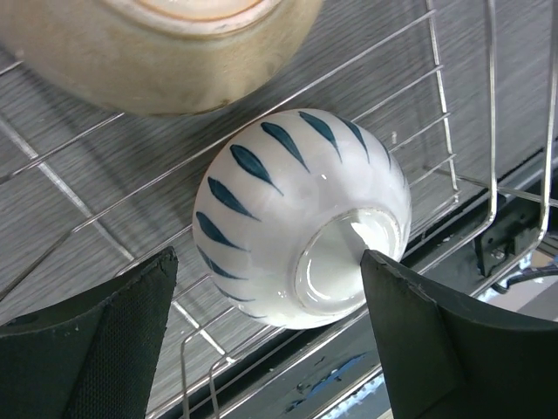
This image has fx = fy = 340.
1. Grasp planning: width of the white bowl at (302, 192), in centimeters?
7.7 cm
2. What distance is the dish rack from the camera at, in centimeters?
24.3 cm
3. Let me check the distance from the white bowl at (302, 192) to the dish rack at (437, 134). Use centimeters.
16.2 cm
